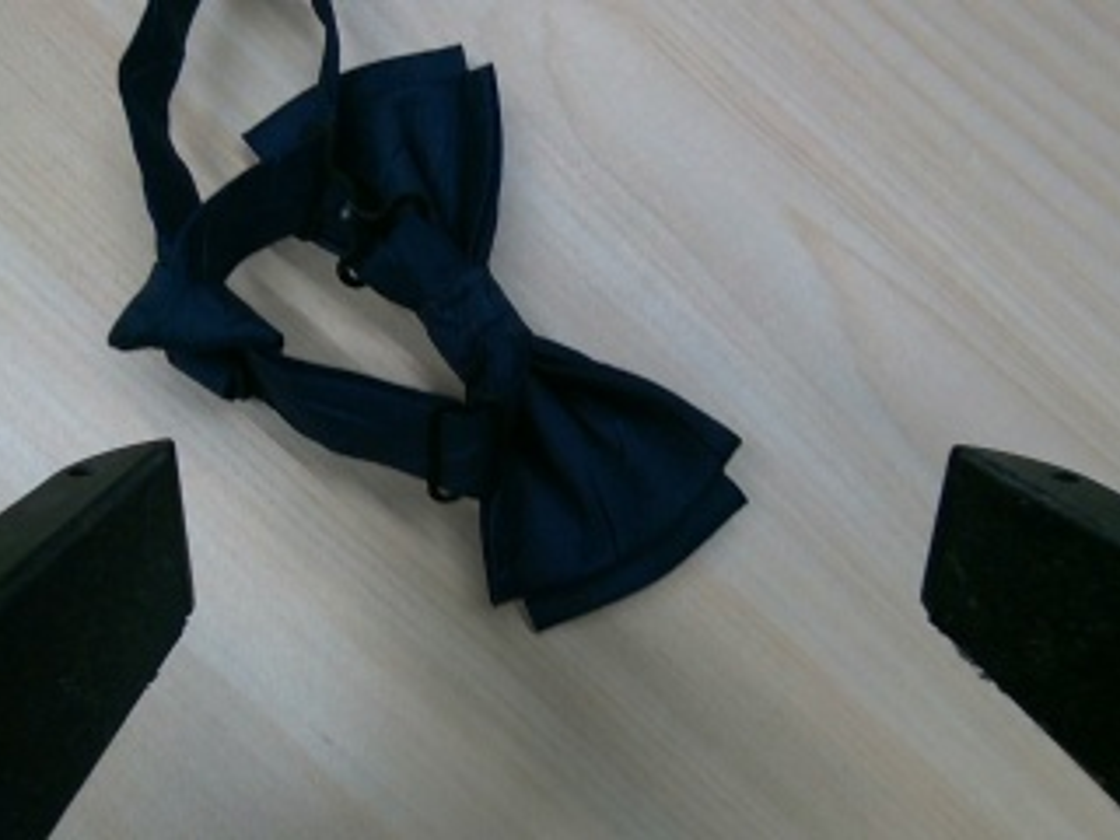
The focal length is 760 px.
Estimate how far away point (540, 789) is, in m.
0.15
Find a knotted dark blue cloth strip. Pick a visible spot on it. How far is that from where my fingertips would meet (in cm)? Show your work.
Where the fingertips would meet: at (548, 463), depth ≈ 11.2 cm
Knotted dark blue cloth strip: at (586, 456), depth ≈ 14.3 cm
Forward = object depth − fingertip depth = 14.3 − 11.2 = 3.1 cm
Right of the fingertips ≈ 0.9 cm
Down from the fingertips ≈ 0.1 cm
Total distance = √(forward² + right² + down²) = √(3.1² + 0.9² + 0.1²) = 3.2 cm
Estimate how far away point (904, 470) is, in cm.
16.4
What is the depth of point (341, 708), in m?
0.15
